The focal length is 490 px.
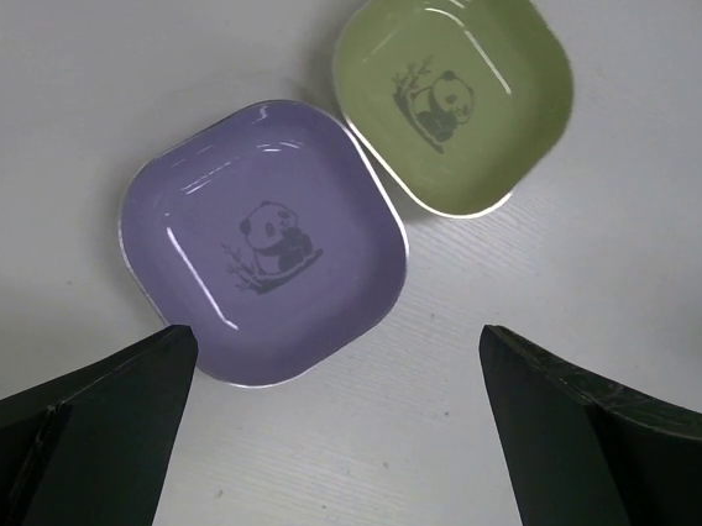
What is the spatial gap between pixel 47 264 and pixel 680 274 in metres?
0.455

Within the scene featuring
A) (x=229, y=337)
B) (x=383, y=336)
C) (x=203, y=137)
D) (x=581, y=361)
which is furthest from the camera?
(x=581, y=361)

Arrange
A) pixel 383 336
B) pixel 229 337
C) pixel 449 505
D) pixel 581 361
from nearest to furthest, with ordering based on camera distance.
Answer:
pixel 229 337
pixel 383 336
pixel 449 505
pixel 581 361

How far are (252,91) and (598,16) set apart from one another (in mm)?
258

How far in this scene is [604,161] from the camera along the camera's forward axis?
363mm

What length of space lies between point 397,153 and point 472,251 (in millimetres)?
86

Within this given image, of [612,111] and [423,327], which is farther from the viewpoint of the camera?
[612,111]

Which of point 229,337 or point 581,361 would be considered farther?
point 581,361

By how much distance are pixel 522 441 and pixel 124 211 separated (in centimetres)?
22.3

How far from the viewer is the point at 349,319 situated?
31.1 cm

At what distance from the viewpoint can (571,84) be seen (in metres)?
0.316

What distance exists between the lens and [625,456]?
71 mm

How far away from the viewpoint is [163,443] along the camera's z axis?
0.125 meters

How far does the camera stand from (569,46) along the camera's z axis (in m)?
0.349

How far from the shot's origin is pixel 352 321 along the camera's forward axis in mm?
311

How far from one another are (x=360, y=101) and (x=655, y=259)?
269 millimetres

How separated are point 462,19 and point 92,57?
0.738 feet

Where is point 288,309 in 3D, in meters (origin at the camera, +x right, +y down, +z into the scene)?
(-0.039, 0.029, 0.303)

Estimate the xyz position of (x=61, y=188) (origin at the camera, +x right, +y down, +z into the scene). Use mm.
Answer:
(-160, -41, 267)

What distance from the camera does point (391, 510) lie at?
0.332m

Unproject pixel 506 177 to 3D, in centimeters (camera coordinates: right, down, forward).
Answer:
(10.4, -5.7, 32.4)

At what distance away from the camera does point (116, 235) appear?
0.276 m

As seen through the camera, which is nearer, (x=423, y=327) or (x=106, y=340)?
(x=106, y=340)
